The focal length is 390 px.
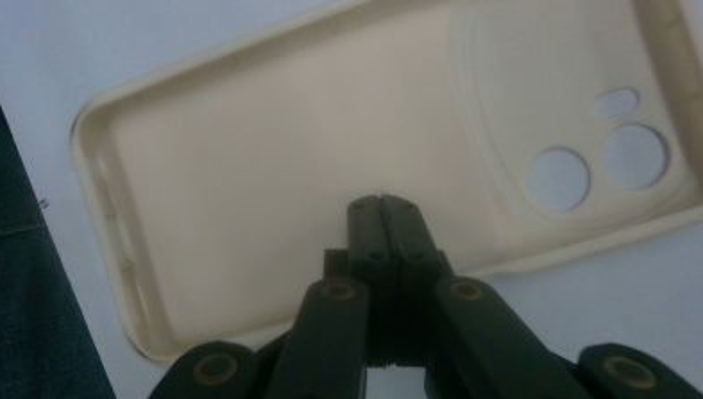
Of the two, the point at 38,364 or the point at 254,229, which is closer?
the point at 254,229

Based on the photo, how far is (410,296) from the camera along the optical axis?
7.6cm

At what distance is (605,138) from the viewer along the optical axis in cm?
10.7

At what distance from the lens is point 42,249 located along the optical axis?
0.182m

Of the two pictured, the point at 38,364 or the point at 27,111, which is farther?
the point at 38,364

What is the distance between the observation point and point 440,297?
0.068 m

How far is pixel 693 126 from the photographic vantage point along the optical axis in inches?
4.13

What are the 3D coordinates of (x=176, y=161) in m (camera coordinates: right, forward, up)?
(-0.054, 0.119, 0.012)

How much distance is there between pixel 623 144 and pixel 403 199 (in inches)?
2.42

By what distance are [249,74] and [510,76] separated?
7.5cm

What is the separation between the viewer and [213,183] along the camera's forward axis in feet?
0.387

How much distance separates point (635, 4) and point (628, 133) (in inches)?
1.37

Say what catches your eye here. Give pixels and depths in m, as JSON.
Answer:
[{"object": "cream phone case", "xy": [322, 154], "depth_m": 0.115}]

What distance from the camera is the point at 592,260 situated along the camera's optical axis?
10.8cm

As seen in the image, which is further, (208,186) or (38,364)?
(38,364)

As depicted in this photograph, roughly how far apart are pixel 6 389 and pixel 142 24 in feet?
0.530

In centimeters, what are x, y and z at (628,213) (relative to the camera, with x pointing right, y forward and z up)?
(7.6, 10.7, -0.4)

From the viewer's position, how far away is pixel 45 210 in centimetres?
12.2
